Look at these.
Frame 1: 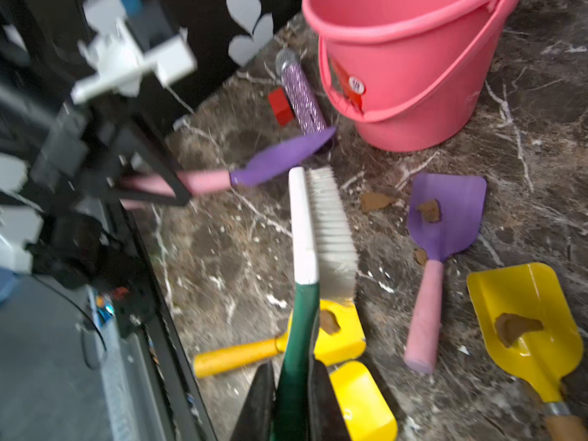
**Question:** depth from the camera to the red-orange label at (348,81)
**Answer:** Approx. 12.2 inches.

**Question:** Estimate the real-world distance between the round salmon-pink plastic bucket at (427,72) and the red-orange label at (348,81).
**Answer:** Approx. 3.3 inches.

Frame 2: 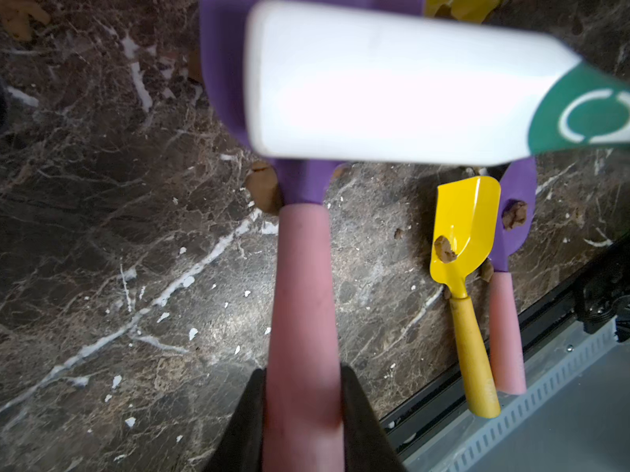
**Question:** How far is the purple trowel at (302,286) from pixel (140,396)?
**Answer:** Approx. 7.1 inches.

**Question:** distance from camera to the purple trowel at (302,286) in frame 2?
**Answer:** Approx. 3.0 inches.

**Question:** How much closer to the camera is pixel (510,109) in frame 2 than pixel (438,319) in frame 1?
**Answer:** 7.3 inches.

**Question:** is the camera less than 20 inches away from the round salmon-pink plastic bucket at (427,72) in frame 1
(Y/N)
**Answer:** Y.

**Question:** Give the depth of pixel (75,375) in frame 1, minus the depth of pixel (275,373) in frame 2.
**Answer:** 13.2 inches.

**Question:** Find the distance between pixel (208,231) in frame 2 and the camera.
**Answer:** Approx. 7.0 inches.

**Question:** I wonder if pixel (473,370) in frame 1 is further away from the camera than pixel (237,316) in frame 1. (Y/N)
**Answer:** N.

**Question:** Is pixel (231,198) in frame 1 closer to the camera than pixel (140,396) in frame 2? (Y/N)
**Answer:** N.

